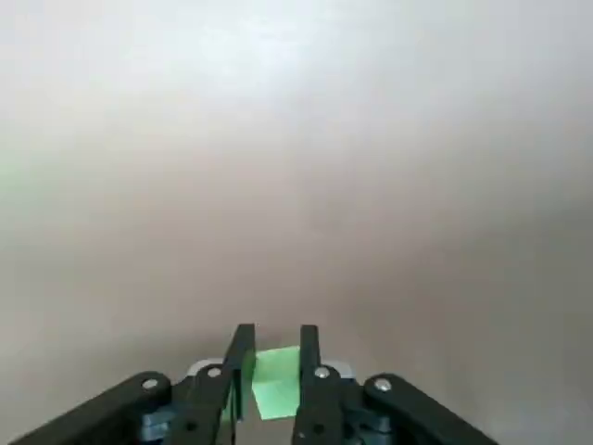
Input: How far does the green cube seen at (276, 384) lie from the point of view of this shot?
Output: 14.7 centimetres
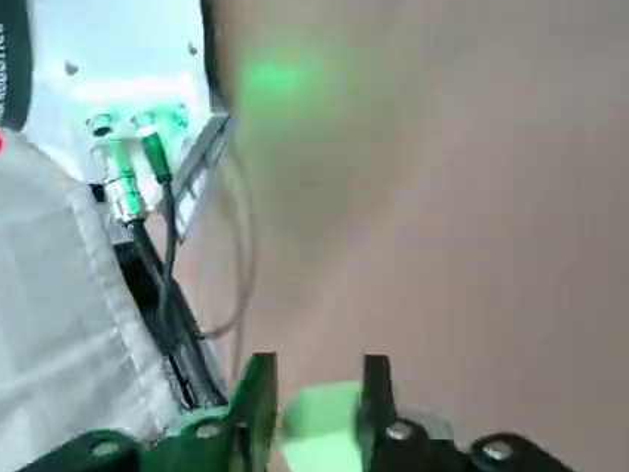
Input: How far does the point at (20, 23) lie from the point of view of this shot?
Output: 33.1 centimetres
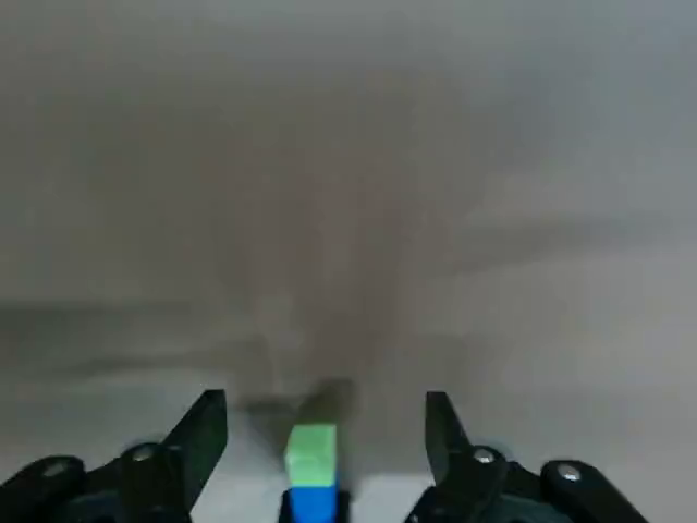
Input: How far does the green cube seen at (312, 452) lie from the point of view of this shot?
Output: 17.8 centimetres
